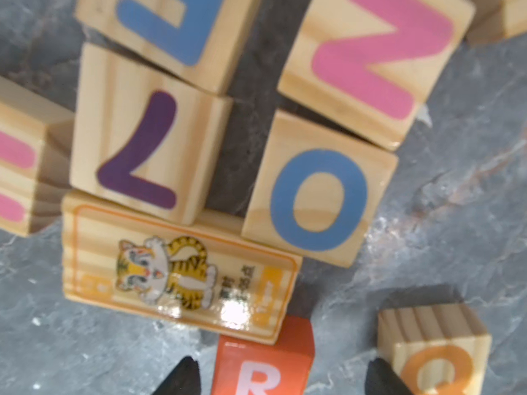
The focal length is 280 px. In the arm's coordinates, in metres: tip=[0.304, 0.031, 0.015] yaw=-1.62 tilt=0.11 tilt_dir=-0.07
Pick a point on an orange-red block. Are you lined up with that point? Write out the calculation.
Orange-red block: pixel (260, 374)
Spot straight below the gripper: (288, 369)
Error right in the picture ≈ -0.009 m
Error up in the picture ≈ 0.006 m
Picture right, in the arm's axes = (cos(yaw), sin(yaw)) = (cos(-1.62), sin(-1.62)) = (-0.049, -0.999)
Picture up, in the arm's axes = (-sin(yaw), cos(yaw)) = (0.999, -0.049)
Move = error right × picture right + error up × picture up = -0.009 × (-0.049, -0.999) + 0.006 × (0.999, -0.049) = (0.006, 0.009) m
Goal = tip + move = (0.304, 0.031) + (0.006, 0.009) = (0.310, 0.040) m
Length of the move = √(0.006² + 0.009²) = 0.011 m
Lined up (within 0.02 m)? 0.011 < 0.02, so yes
